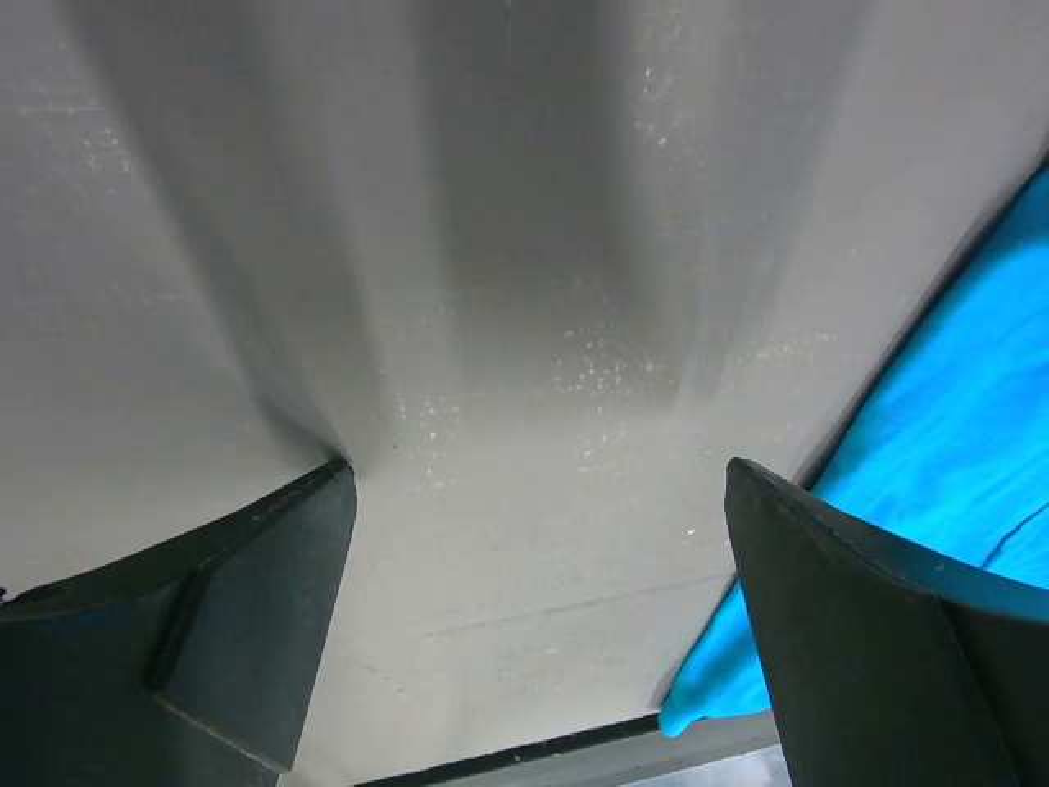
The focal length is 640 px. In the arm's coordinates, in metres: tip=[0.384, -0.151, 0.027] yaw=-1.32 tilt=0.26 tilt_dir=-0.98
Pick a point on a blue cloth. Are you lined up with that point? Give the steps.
Blue cloth: at (941, 459)
Spot straight below the gripper: (525, 439)
Error right in the image ≈ 0.132 m
Error up in the image ≈ -0.040 m
Image right, in the arm's axes = (cos(yaw), sin(yaw)) = (cos(-1.32), sin(-1.32)) = (0.248, -0.969)
Image up, in the arm's axes = (-sin(yaw), cos(yaw)) = (0.969, 0.248)
Move = error right · image right + error up · image up = 0.132 · (0.248, -0.969) + (-0.040) · (0.969, 0.248) = (-0.006, -0.138) m
New position = tip + move = (0.384, -0.151) + (-0.006, -0.138) = (0.378, -0.289) m
Distance to move = √((-0.006)² + (-0.138)²) = 0.138 m
Lined up (within 0.02 m)? 0.138 ≥ 0.02, so no
